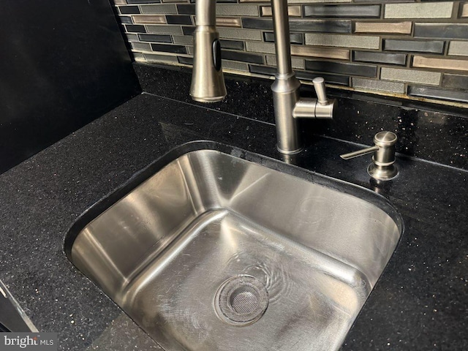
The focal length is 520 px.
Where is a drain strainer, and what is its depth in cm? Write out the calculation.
Location: (241, 300)
Edges: (216, 310), (265, 290)
Span in pixels = √((265 - 216)² + (310 - 290)²) = 53 px
True span ≈ 10.1 cm
Depth = focal length × true span / span in pixels = 520 × 10.1 / 53 = 99.1 cm
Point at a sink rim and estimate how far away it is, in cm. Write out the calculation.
Location: (241, 155)
Edges: (69, 228), (382, 196)
Span in pixels = √((382 - 69)² + (228 - 196)²) = 315 px
True span ≈ 59.4 cm
Depth = focal length × true span / span in pixels = 520 × 59.4 / 315 = 98.1 cm
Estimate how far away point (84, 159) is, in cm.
112.3
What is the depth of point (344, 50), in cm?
92.8
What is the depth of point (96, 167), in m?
1.086
